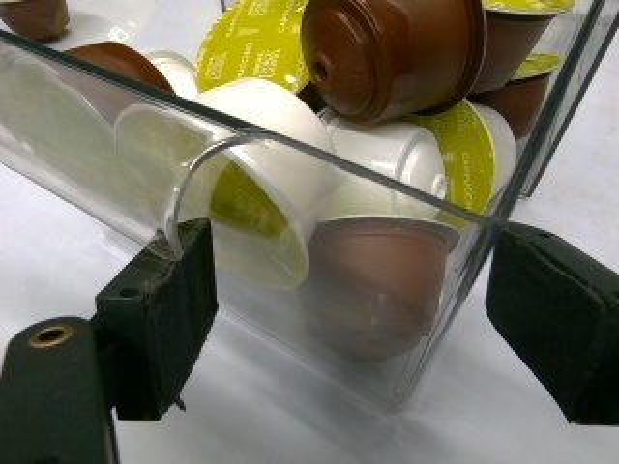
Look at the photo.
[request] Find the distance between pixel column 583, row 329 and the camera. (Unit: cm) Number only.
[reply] 6.8
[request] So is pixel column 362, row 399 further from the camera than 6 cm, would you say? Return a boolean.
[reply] True
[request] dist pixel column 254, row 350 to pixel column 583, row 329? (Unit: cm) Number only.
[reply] 10.4
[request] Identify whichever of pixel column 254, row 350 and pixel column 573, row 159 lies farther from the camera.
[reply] pixel column 573, row 159
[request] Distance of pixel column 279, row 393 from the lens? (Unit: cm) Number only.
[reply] 13.7
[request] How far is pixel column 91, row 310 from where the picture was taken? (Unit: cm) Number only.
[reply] 16.0
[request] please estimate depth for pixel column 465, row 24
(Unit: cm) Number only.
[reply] 10.4
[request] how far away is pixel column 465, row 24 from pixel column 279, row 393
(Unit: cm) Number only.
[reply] 12.0
